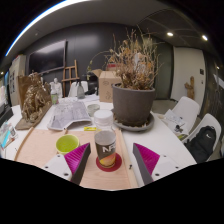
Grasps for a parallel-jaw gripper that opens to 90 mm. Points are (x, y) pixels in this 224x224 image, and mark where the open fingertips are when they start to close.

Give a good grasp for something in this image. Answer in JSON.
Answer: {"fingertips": [[90, 127], [117, 126]]}

